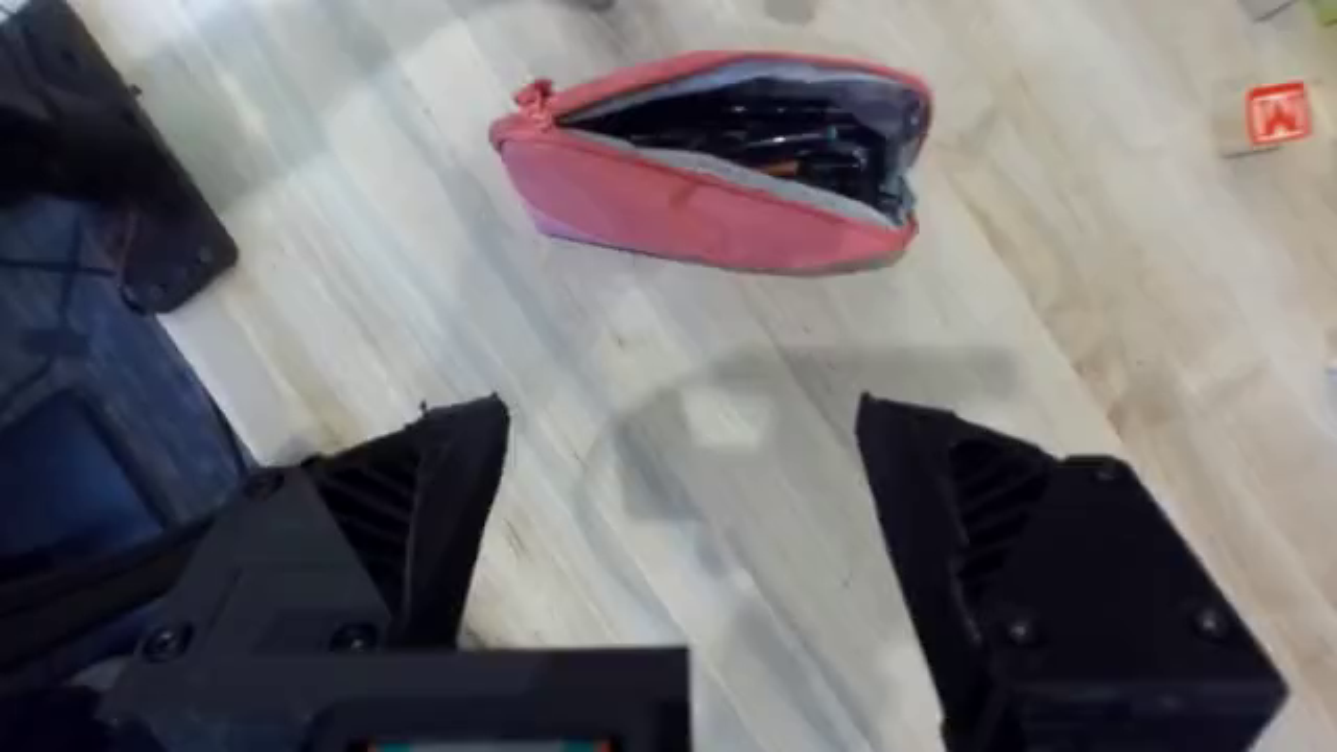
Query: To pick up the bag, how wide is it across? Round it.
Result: 11cm
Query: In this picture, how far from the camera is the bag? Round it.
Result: 38cm
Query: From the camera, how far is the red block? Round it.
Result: 40cm
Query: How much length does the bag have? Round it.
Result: 22cm
